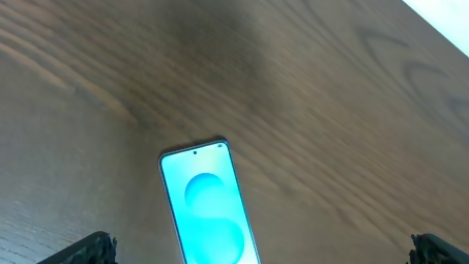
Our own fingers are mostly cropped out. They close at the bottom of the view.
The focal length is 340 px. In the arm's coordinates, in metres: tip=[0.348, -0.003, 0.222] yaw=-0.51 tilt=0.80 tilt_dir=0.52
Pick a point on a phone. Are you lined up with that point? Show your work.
Phone: at (211, 222)
Going straight down, the gripper lands at: (136, 219)
Error right in the image ~ 0.067 m
Error up in the image ~ -0.003 m
Image right, in the arm's axes = (cos(yaw), sin(yaw)) = (cos(-0.51), sin(-0.51)) = (0.873, -0.488)
Image up, in the arm's axes = (-sin(yaw), cos(yaw)) = (0.488, 0.873)
Move = error right * image right + error up * image up = 0.067 * (0.873, -0.488) + (-0.003) * (0.488, 0.873) = (0.057, -0.035) m
New position = tip + move = (0.348, -0.003) + (0.057, -0.035) = (0.405, -0.038) m
Distance to move = sqrt(0.057**2 + (-0.035)**2) = 0.067 m
Lined up (within 0.02 m)? 0.067 >= 0.02, so no
